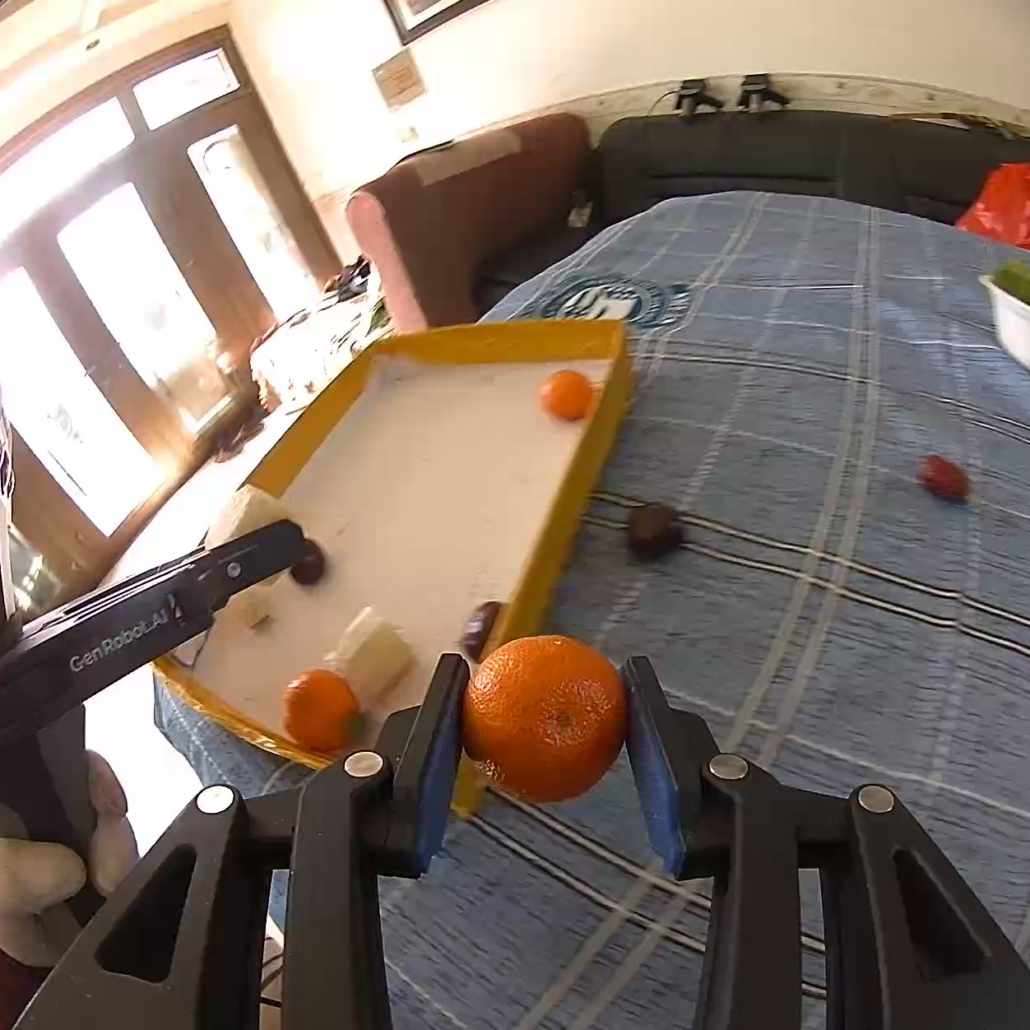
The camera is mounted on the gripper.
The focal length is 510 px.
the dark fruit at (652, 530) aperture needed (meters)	0.028
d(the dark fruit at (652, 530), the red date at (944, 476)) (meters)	0.160
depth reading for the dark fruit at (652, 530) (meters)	0.226
